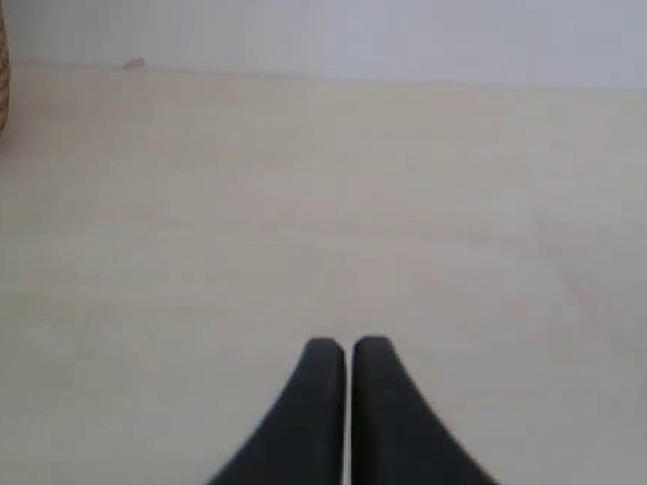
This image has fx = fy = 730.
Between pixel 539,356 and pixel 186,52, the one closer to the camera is pixel 539,356.
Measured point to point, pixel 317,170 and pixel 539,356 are 225 mm apart.
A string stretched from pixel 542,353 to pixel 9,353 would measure 277 mm.
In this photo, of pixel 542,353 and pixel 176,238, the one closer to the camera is pixel 542,353.
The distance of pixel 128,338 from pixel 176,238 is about 91 mm.
